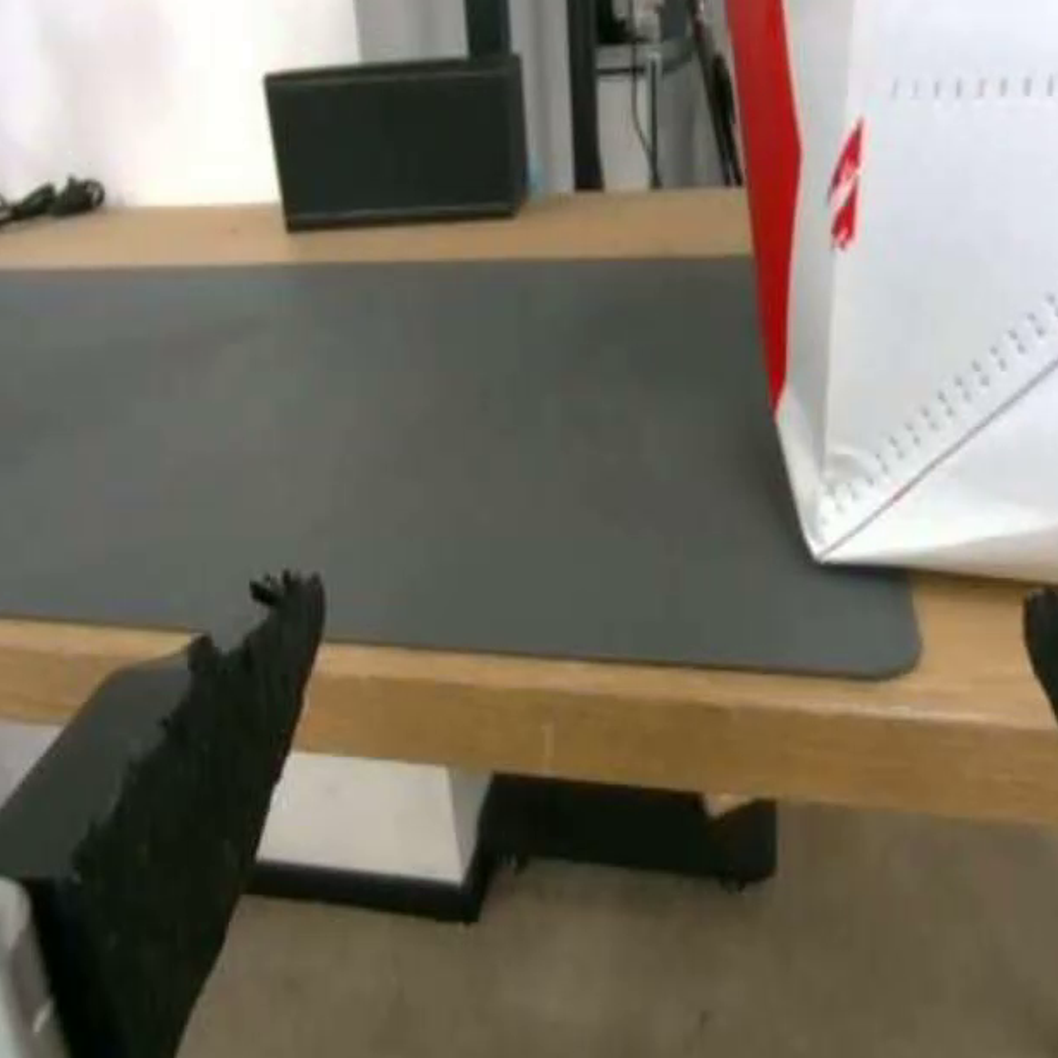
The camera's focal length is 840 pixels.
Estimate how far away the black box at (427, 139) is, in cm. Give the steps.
True size ≈ 20.8 cm
Edges: (276, 151), (523, 133)
Size in pixels = √((523 - 276)² + (151 - 133)²) = 248 px
Distance from the camera = focal length · true size / size in pixels = 840 · 20.8 / 248 = 70.5 cm
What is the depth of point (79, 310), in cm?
52.5
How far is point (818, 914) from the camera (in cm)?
132.2
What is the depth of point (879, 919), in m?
1.314
